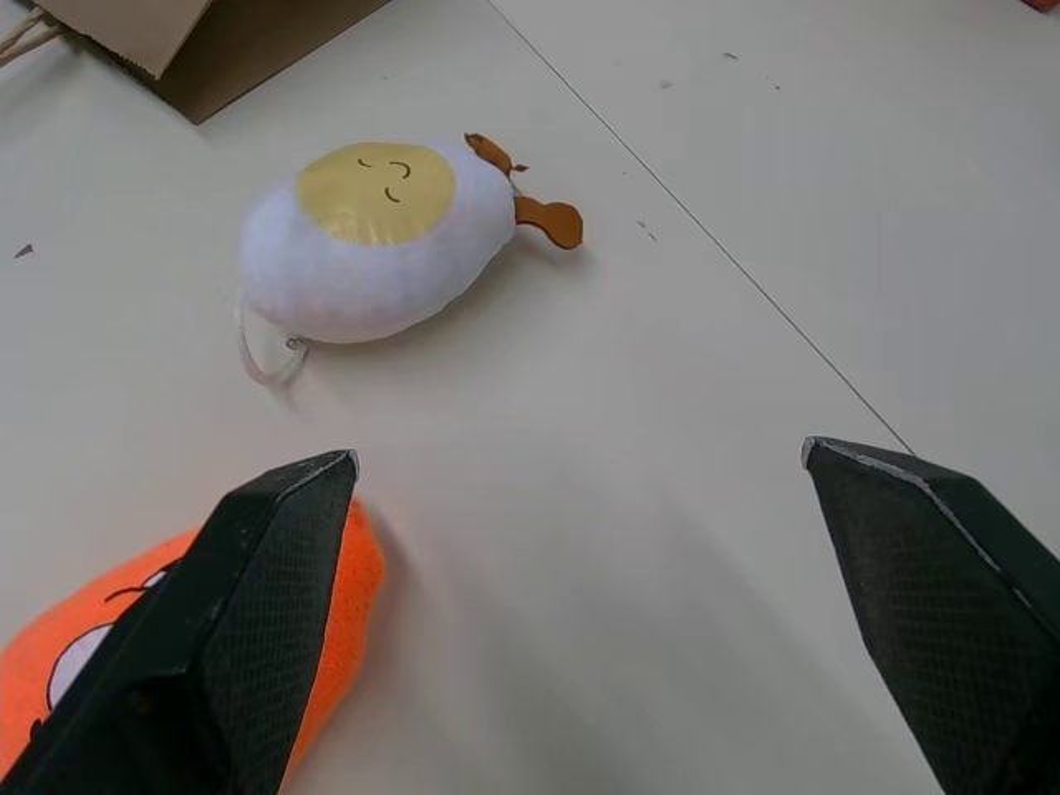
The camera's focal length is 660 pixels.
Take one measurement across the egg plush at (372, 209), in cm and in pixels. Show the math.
Real size ≈ 6.3 cm
Edge pixels: (343, 148), (425, 318)
Size in the image = √((425 - 343)² + (318 - 148)²) = 189 px
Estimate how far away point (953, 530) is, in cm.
6.8
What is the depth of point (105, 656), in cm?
5.7
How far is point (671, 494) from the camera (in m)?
0.210
